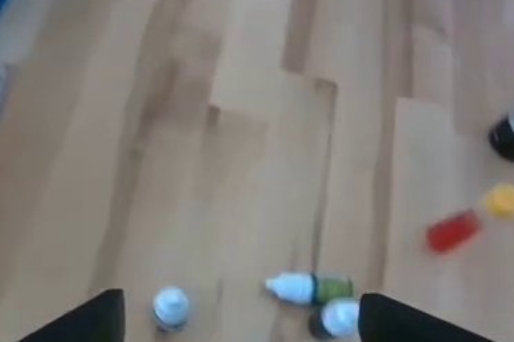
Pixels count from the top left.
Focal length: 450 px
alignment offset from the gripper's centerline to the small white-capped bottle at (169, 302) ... left by 1.1 in, then down by 2.0 in
